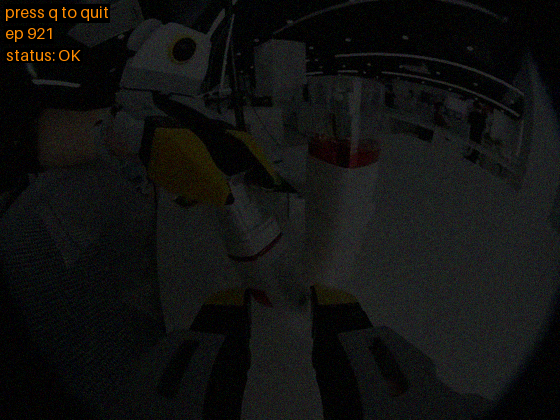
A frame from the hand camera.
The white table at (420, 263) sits 6.3 inches from the camera.
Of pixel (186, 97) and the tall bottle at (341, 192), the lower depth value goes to the tall bottle at (341, 192).
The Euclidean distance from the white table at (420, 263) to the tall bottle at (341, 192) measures 6.4 inches.
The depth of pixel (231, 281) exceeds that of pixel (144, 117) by 3.8 inches.
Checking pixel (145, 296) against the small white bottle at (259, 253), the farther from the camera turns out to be pixel (145, 296).
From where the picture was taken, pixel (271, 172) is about 4.0 inches away.
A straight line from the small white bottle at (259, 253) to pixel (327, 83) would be 3.8 inches long.
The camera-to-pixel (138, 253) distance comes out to 7.5 inches.
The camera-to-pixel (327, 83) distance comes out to 3.1 inches.
